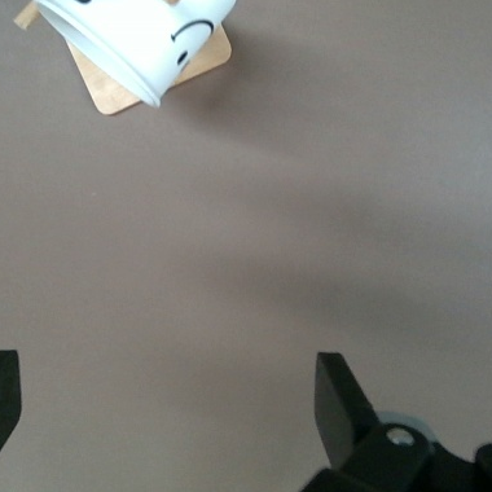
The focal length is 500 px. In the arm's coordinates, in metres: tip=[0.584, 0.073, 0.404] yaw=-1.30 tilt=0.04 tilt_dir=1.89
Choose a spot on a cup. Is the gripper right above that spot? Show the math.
Cup: at (141, 38)
Spot straight below the gripper: (204, 211)
Error right in the picture: about -0.022 m
Error up in the picture: about 0.134 m
Picture right, in the arm's axes = (cos(yaw), sin(yaw)) = (cos(-1.30), sin(-1.30)) = (0.267, -0.964)
Picture up, in the arm's axes = (-sin(yaw), cos(yaw)) = (0.964, 0.267)
Move = error right * picture right + error up * picture up = -0.022 * (0.267, -0.964) + 0.134 * (0.964, 0.267) = (0.123, 0.057) m
New position = tip + move = (0.584, 0.073) + (0.123, 0.057) = (0.707, 0.130) m
Distance to move = sqrt(0.123^2 + 0.057^2) = 0.136 m
Lined up (within 0.02 m)? 0.136 >= 0.02, so no
